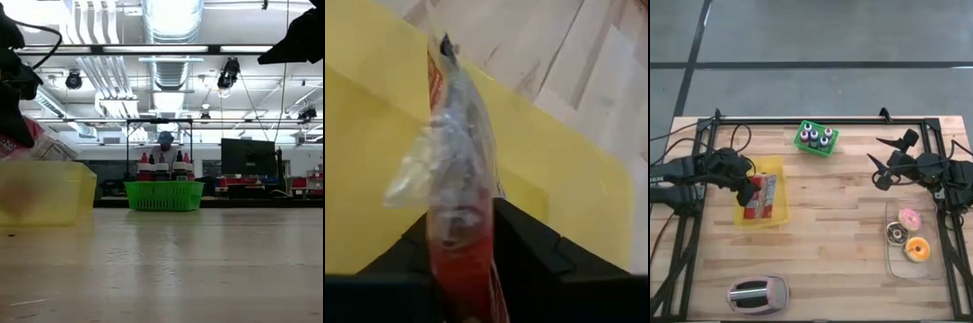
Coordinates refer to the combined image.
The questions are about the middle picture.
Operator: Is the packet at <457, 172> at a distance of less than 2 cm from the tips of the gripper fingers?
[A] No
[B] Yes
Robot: A
